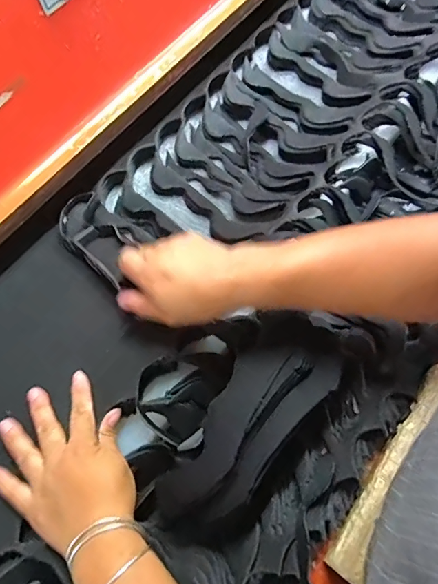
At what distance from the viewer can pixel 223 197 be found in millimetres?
559

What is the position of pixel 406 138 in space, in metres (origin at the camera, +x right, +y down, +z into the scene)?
(0.250, -0.205, 0.562)

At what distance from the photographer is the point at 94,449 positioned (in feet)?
1.299

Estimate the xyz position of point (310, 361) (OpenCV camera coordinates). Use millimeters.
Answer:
(91, 70, 420)

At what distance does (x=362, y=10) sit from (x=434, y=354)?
0.563 metres

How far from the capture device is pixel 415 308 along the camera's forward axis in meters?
0.358

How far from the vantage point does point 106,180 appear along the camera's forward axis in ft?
1.830

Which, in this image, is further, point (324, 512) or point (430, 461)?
point (324, 512)

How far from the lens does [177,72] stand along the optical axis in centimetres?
56.2

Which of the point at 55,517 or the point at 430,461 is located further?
the point at 55,517

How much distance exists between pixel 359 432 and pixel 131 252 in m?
0.280

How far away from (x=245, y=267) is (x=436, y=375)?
0.222m

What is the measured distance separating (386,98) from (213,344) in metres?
0.409

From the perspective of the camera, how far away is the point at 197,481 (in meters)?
0.372

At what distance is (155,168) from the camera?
56.3 centimetres

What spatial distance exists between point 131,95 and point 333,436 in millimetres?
466

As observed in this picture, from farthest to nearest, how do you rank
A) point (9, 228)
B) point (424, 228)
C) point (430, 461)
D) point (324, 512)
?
point (9, 228)
point (324, 512)
point (424, 228)
point (430, 461)

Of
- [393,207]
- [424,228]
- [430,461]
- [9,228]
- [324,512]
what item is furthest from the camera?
[393,207]

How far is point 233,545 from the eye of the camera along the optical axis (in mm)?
386

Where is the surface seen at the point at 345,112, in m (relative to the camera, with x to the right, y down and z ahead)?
(0.173, -0.246, 0.578)

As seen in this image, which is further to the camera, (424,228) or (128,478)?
(128,478)

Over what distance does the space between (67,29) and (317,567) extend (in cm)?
58.1

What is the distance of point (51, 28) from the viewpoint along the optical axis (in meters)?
0.423
